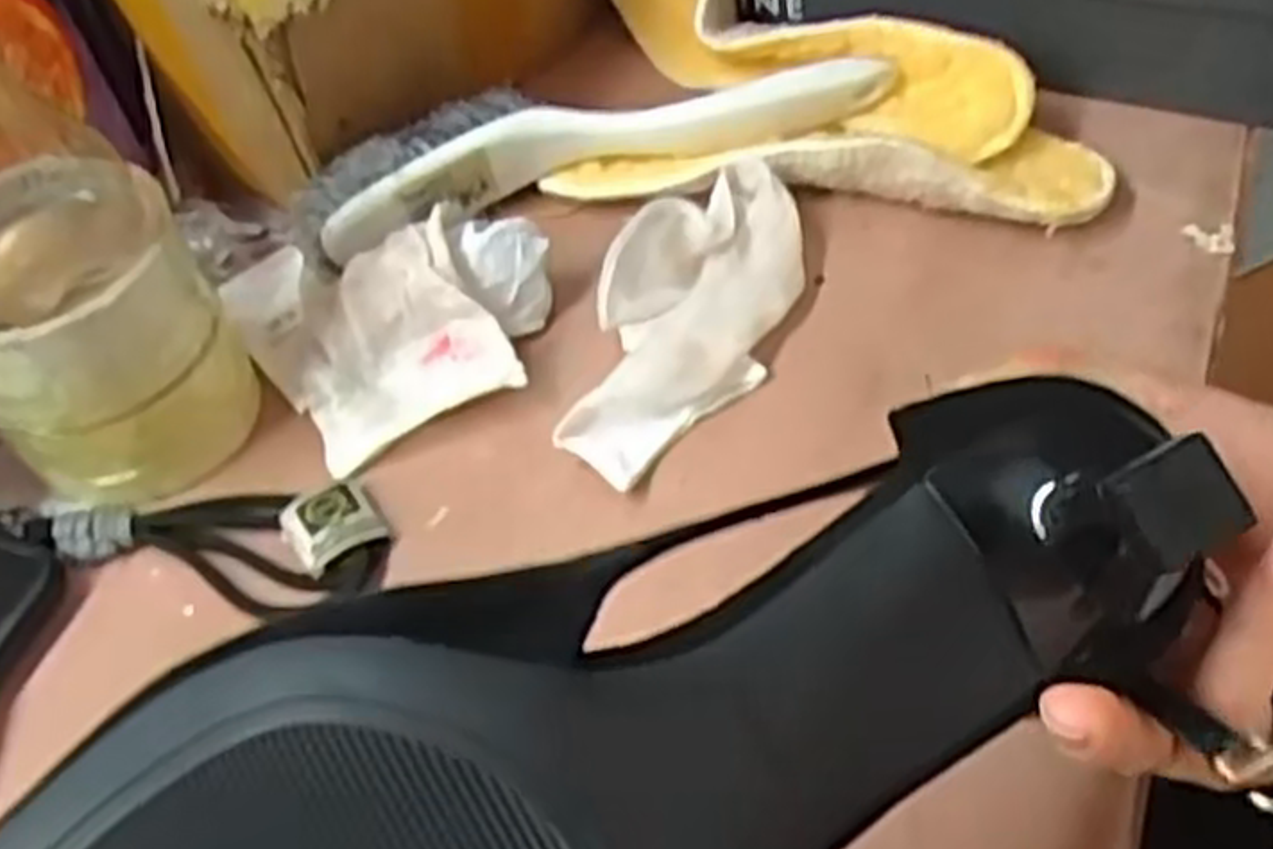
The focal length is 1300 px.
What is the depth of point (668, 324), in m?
0.434
